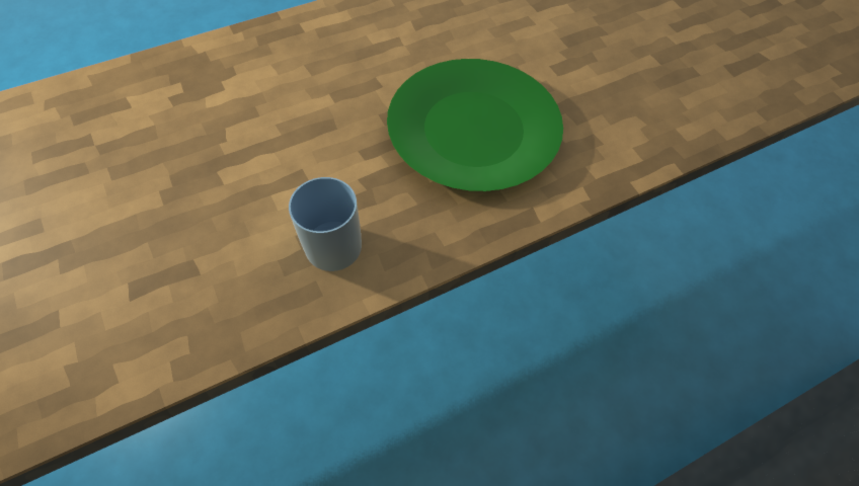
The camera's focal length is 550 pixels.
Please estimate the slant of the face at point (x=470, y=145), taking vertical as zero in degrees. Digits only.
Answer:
90
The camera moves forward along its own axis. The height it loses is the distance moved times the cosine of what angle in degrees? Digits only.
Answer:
30
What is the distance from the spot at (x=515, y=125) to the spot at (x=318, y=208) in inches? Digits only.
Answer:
11.4
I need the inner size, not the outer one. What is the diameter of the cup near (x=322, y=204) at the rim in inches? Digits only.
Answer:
2.6
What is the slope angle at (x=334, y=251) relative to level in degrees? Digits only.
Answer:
89
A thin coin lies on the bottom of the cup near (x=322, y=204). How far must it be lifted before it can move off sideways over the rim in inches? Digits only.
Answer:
3.2
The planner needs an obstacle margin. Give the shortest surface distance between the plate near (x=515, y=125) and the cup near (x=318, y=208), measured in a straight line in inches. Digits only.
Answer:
4.0
